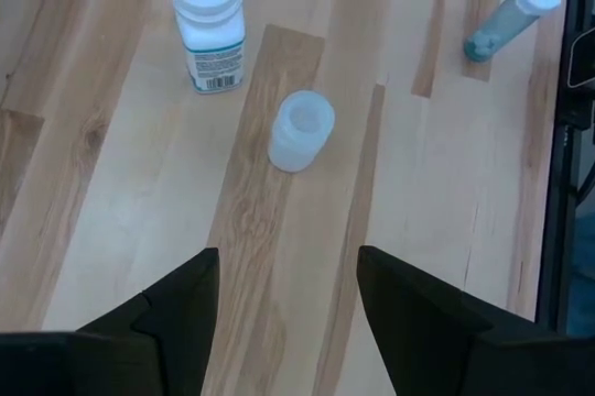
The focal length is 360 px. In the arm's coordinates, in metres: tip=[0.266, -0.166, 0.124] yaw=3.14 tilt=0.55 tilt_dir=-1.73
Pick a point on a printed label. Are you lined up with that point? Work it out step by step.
Printed label: pixel (216, 67)
Going straight down, the gripper lands at: (252, 268)
Offset right in the image ≈ -0.025 m
Offset up in the image ≈ 0.124 m
Image right, in the arm's axes = (cos(yaw), sin(yaw)) = (cos(3.14), sin(3.14)) = (-1.000, 0.002)
Image up, in the arm's axes = (-sin(yaw), cos(yaw)) = (-0.002, -1.000)
Move = offset right · image right + offset up · image up = -0.025 · (-1.000, 0.002) + 0.124 · (-0.002, -1.000) = (0.025, -0.124) m
New position = tip + move = (0.266, -0.166) + (0.025, -0.124) = (0.291, -0.290) m
Length of the move = √(0.025² + (-0.124)²) = 0.126 m
Lined up (within 0.02 m)? 0.126 ≥ 0.02, so no
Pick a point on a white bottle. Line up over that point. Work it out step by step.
White bottle: pixel (209, 18)
Going straight down, the gripper lands at: (252, 268)
Offset right in the image ≈ -0.028 m
Offset up in the image ≈ 0.128 m
Image right, in the arm's axes = (cos(yaw), sin(yaw)) = (cos(3.14), sin(3.14)) = (-1.000, 0.002)
Image up, in the arm's axes = (-sin(yaw), cos(yaw)) = (-0.002, -1.000)
Move = offset right · image right + offset up · image up = -0.028 · (-1.000, 0.002) + 0.128 · (-0.002, -1.000) = (0.028, -0.128) m
New position = tip + move = (0.266, -0.166) + (0.028, -0.128) = (0.294, -0.294) m
Length of the move = √(0.028² + (-0.128)²) = 0.131 m
Lined up before the move (within 0.02 m)? 0.131 ≥ 0.02, so no
